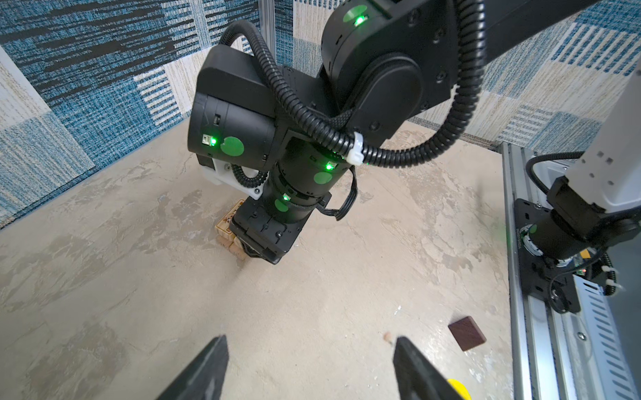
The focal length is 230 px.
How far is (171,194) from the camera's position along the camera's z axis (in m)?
0.40

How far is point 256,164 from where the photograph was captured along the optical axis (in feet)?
0.55

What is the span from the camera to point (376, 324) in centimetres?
31.5

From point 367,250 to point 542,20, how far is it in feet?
1.01

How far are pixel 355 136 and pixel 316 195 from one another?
0.251 feet

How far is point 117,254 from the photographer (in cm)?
32.9

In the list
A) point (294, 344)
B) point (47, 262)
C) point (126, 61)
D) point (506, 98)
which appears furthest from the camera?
point (506, 98)

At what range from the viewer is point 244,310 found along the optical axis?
305 mm

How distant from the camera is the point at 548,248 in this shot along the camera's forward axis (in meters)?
0.38

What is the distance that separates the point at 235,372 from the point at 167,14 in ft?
2.01

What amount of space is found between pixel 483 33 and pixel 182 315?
1.235 ft

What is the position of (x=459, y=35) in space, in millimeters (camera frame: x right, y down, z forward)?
(67, -75, 113)

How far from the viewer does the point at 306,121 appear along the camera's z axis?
13.1cm

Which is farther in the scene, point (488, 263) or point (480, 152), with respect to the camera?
point (480, 152)

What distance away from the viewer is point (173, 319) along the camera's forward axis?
11.36 inches

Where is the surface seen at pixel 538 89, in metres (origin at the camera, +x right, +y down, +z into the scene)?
(0.480, -0.229, 0.526)

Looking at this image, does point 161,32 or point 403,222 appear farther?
point 161,32
